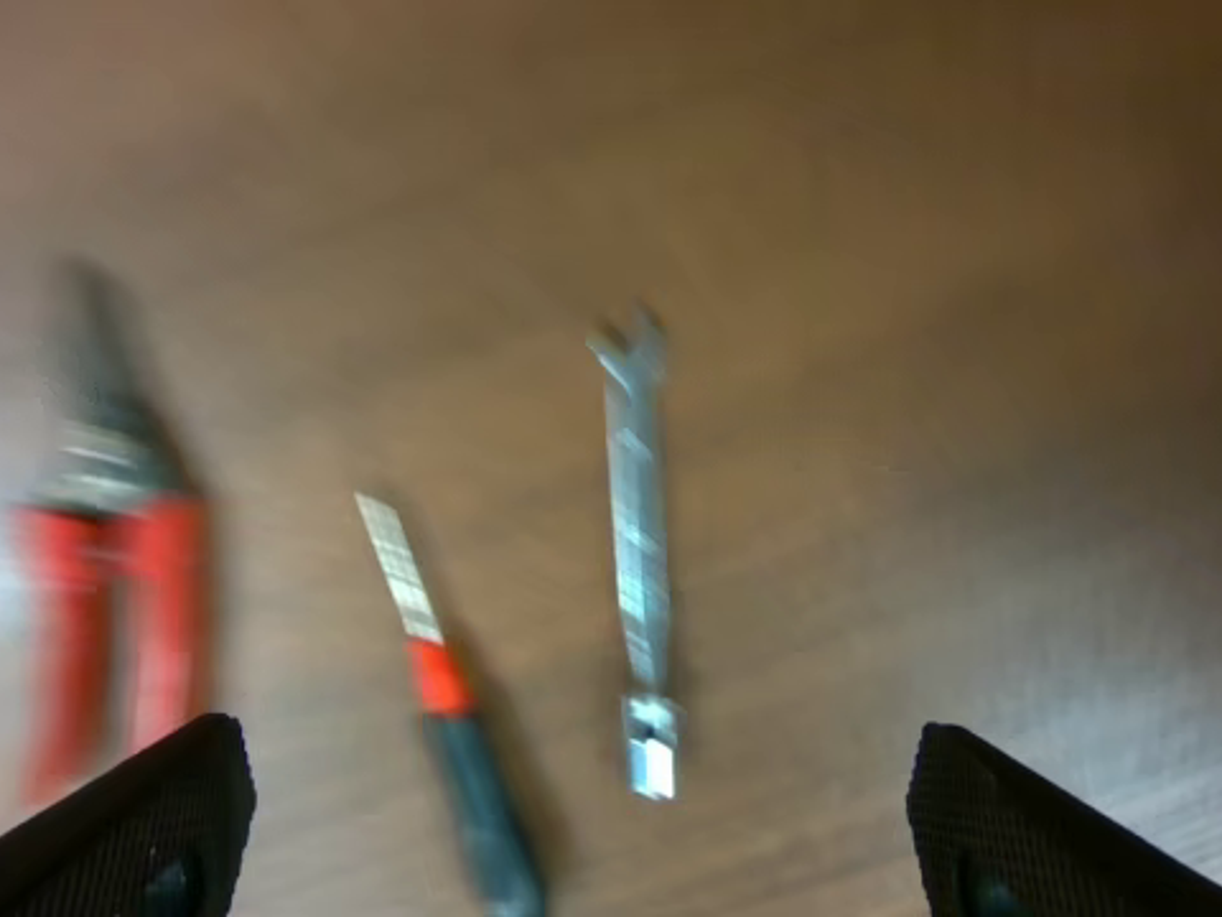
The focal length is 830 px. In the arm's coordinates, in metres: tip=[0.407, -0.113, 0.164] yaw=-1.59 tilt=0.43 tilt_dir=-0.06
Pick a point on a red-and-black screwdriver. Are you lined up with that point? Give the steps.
Red-and-black screwdriver: pixel (449, 719)
Going straight down, the gripper lands at: (570, 565)
Gap right in the image ≈ -0.037 m
Gap up in the image ≈ -0.046 m
Image right, in the arm's axes = (cos(yaw), sin(yaw)) = (cos(-1.59), sin(-1.59)) = (-0.019, -1.000)
Image up, in the arm's axes = (-sin(yaw), cos(yaw)) = (1.000, -0.019)
Move = gap right * image right + gap up * image up = -0.037 * (-0.019, -1.000) + (-0.046) * (1.000, -0.019) = (-0.045, 0.038) m
Target = tip + move = (0.407, -0.113) + (-0.045, 0.038) = (0.362, -0.075) m
Length of the move = sqrt((-0.045)^2 + 0.038^2) = 0.059 m
Lined up (within 0.02 m)? 0.059 >= 0.02, so no
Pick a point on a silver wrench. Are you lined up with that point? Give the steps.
Silver wrench: pixel (637, 582)
Going straight down, the gripper lands at: (570, 565)
Gap right in the image ≈ 0.022 m
Gap up in the image ≈ -0.005 m
Image right, in the arm's axes = (cos(yaw), sin(yaw)) = (cos(-1.59), sin(-1.59)) = (-0.019, -1.000)
Image up, in the arm's axes = (-sin(yaw), cos(yaw)) = (1.000, -0.019)
Move = gap right * image right + gap up * image up = 0.022 * (-0.019, -1.000) + (-0.005) * (1.000, -0.019) = (-0.005, -0.022) m
Target = tip + move = (0.407, -0.113) + (-0.005, -0.022) = (0.402, -0.135) m
Length of the move = sqrt((-0.005)^2 + (-0.022)^2) = 0.023 m
Lined up (within 0.02 m)? 0.023 >= 0.02, so no
